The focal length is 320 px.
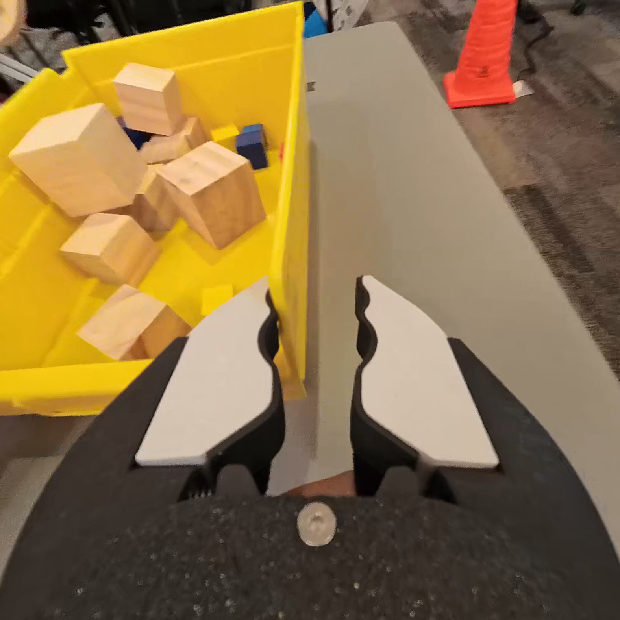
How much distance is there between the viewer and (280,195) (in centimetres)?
13.9

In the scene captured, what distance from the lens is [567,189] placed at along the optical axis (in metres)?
1.10

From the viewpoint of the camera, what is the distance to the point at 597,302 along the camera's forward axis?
2.840ft

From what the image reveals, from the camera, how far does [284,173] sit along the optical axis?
0.472ft

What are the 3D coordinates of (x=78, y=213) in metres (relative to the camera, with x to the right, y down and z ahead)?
(-0.174, -0.073, 0.245)

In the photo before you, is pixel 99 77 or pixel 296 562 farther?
pixel 99 77

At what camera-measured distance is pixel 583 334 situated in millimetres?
170

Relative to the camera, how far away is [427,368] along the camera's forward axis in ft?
0.27

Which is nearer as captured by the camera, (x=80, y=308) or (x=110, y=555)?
(x=110, y=555)

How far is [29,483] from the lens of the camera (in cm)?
18.6

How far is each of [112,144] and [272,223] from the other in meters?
0.12

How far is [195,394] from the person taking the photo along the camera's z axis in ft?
0.25

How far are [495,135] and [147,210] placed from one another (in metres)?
1.57

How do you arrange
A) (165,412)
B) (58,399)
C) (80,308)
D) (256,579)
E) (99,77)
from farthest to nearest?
1. (99,77)
2. (80,308)
3. (58,399)
4. (165,412)
5. (256,579)

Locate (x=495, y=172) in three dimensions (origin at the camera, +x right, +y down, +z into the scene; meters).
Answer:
(0.731, -0.543, 1.212)

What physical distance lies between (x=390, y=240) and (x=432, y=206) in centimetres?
4.8

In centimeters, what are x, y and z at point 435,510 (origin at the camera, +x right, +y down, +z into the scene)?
(2.0, 3.2, 5.1)

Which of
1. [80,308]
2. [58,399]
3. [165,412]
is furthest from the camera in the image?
[80,308]

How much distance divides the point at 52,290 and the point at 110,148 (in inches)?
4.30

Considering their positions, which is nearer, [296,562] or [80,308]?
[296,562]

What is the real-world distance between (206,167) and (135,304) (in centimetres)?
11.0

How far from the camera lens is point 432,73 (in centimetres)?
170.2

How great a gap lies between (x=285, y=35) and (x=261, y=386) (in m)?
0.30
